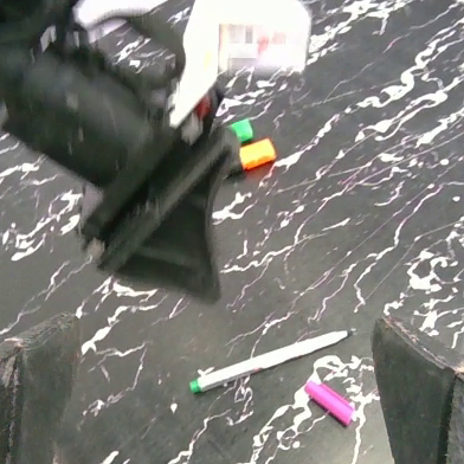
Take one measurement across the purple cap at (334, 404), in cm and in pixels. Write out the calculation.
Physical size ≈ 4.1 cm
Edge pixels: (307, 382), (351, 418)
Size in the image = √((351 - 307)² + (418 - 382)²) = 57 px
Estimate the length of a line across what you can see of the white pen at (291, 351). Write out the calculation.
Physical size ≈ 13.4 cm
Edge pixels: (191, 387), (351, 330)
Size in the image = √((351 - 191)² + (387 - 330)²) = 170 px
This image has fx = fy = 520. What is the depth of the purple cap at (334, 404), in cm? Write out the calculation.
Depth = focal length × physical size / size in the image = 520 × 4.1 / 57 = 37.4 cm
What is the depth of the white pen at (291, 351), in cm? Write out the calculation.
Depth = focal length × physical size / size in the image = 520 × 13.4 / 170 = 41.0 cm
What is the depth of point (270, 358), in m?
0.404
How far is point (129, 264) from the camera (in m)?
0.283
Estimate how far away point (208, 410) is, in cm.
39.0
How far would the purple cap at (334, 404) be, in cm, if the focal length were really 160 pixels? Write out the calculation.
Depth = focal length × physical size / size in the image = 160 × 4.1 / 57 = 11.5 cm
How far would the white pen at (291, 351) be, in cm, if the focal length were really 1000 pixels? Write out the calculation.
Depth = focal length × physical size / size in the image = 1000 × 13.4 / 170 = 78.8 cm
